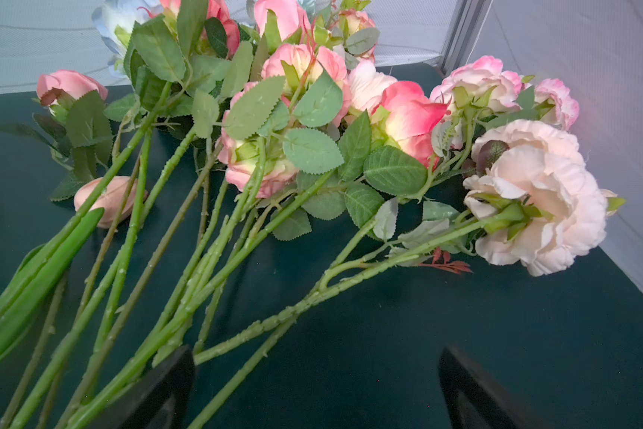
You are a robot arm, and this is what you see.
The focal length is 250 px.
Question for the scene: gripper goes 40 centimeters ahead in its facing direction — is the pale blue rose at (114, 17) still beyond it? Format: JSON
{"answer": false}
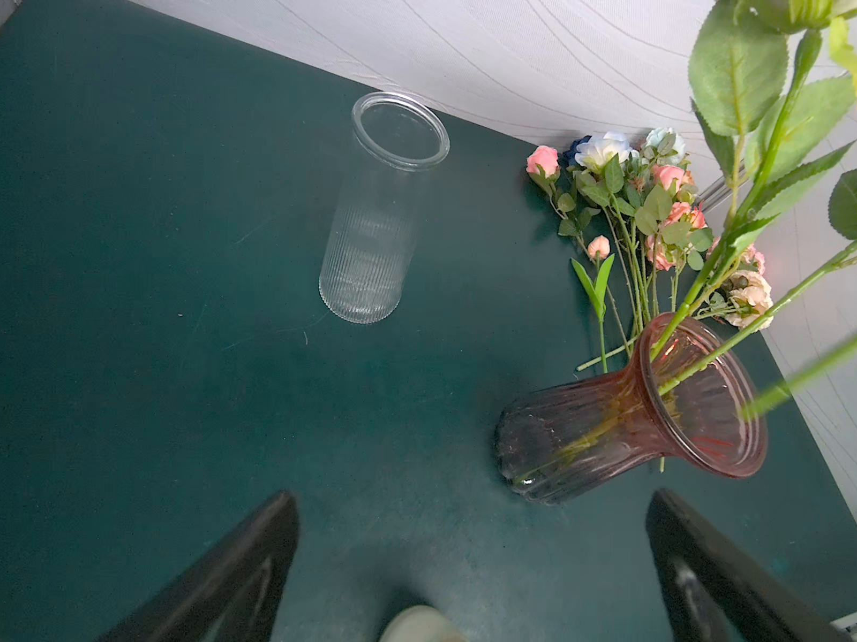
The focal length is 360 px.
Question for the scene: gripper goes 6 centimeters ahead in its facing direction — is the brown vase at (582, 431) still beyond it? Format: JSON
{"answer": true}
